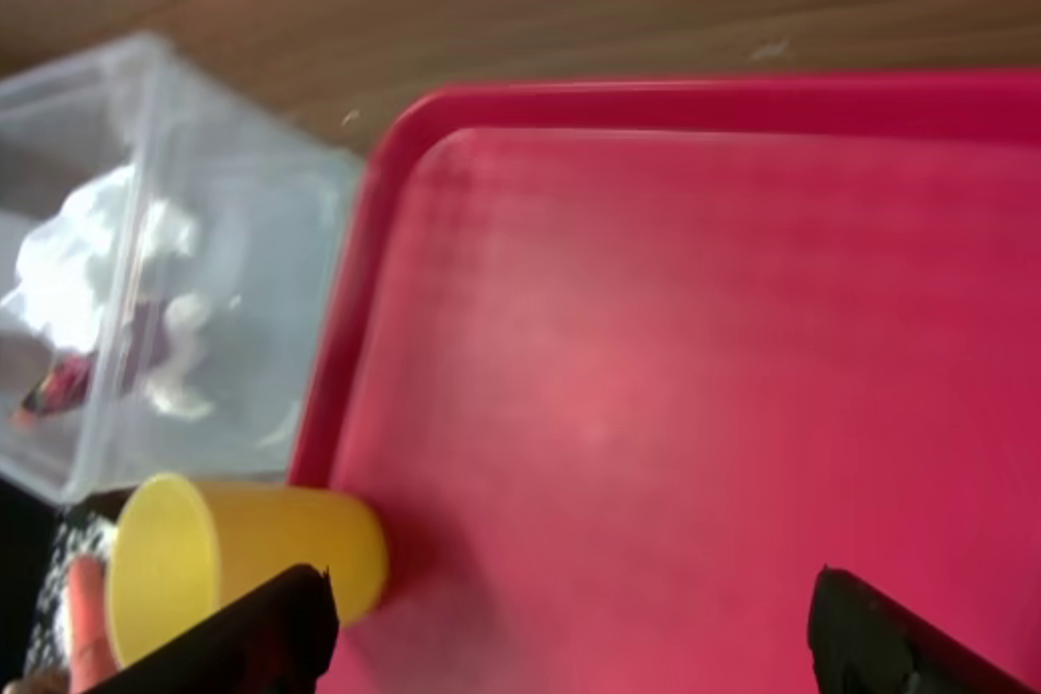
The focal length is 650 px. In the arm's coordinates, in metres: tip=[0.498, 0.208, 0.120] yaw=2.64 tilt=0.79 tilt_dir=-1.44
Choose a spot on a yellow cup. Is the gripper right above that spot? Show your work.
Yellow cup: at (215, 534)
Spot straight below the gripper: (773, 538)
Error right in the picture ≈ -0.162 m
Error up in the picture ≈ -0.002 m
Picture right, in the arm's axes = (cos(yaw), sin(yaw)) = (cos(2.64), sin(2.64)) = (-0.877, 0.481)
Picture up, in the arm's axes = (-sin(yaw), cos(yaw)) = (-0.481, -0.877)
Move = error right × picture right + error up × picture up = -0.162 × (-0.877, 0.481) + (-0.002) × (-0.481, -0.877) = (0.143, -0.076) m
Target = tip + move = (0.498, 0.208) + (0.143, -0.076) = (0.641, 0.132) m
Length of the move = √(0.143² + (-0.076)²) = 0.162 m
Lined up (within 0.02 m)? 0.162 ≥ 0.02, so no
